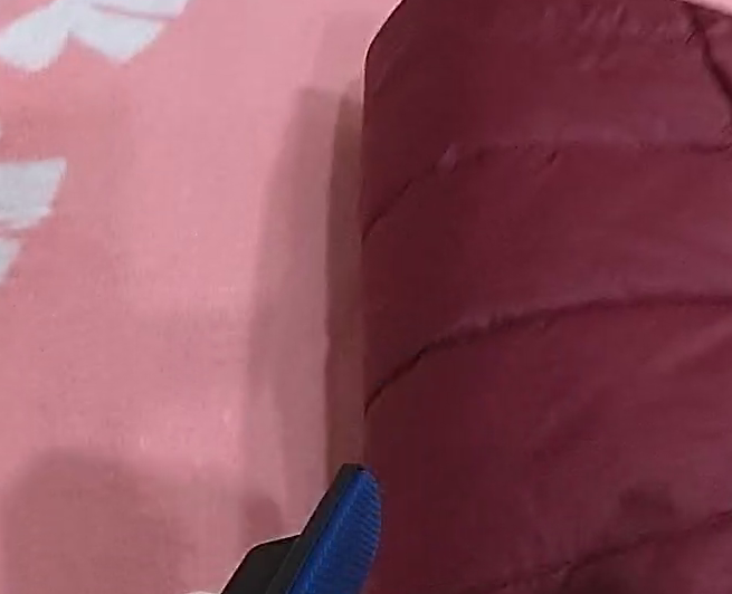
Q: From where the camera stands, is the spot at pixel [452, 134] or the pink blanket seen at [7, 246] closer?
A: the spot at pixel [452, 134]
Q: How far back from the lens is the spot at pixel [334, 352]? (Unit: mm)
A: 267 mm
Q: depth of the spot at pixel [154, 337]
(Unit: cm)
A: 25.7 cm
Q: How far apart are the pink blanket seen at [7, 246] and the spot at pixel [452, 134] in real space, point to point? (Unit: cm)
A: 18.8 cm
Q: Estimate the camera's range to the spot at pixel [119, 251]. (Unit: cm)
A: 27.3 cm
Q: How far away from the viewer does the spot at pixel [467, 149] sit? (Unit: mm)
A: 218 mm
